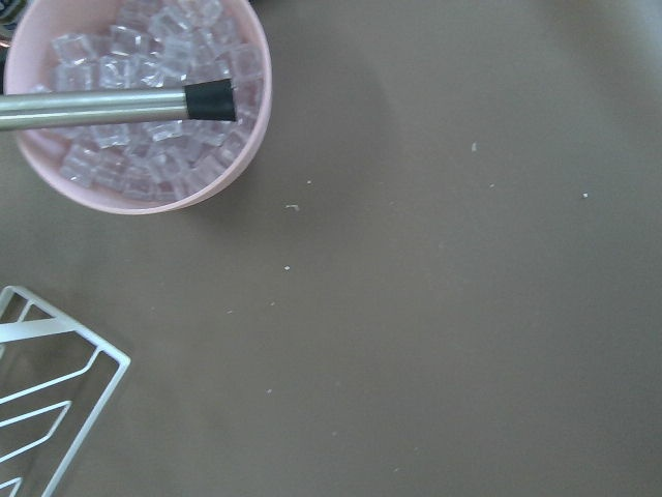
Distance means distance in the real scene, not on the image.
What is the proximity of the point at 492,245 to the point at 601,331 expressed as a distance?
0.113 metres

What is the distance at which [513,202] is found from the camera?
0.410m

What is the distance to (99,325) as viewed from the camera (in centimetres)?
43.6

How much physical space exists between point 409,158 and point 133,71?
0.235m

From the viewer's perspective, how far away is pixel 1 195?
0.450 metres

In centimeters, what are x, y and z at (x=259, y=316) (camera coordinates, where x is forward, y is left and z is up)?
(42.3, 6.4, -5.7)

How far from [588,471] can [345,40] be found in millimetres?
420

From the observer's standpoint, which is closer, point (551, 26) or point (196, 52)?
point (196, 52)

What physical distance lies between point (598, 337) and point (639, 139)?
170 millimetres

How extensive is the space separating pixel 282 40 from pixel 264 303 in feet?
0.777

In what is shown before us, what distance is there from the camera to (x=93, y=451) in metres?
0.430

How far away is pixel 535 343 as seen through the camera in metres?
0.402

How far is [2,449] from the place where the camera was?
0.437 m

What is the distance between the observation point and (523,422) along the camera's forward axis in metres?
0.400

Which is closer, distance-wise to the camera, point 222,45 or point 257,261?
point 222,45

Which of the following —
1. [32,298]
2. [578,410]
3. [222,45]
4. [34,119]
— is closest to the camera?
[34,119]

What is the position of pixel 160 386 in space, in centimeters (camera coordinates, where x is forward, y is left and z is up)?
(42.8, 15.2, -12.0)

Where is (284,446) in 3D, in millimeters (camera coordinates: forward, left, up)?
(416, 40, -169)

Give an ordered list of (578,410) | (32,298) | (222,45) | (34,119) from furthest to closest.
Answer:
(32,298) > (578,410) > (222,45) > (34,119)

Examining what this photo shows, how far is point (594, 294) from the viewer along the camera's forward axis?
40.1 cm

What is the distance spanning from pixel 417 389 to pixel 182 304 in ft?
0.716

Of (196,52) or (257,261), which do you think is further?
(257,261)

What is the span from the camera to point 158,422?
16.79 inches
